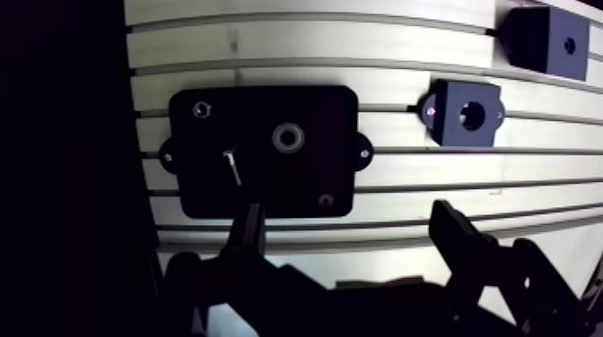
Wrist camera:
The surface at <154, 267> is 2.4 centimetres above the work surface.
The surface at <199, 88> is 0.0 centimetres above the work surface.
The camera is 36.7 centimetres above the work surface.
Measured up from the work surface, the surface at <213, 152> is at 1.5 centimetres.
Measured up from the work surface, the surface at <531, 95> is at 0.0 centimetres.
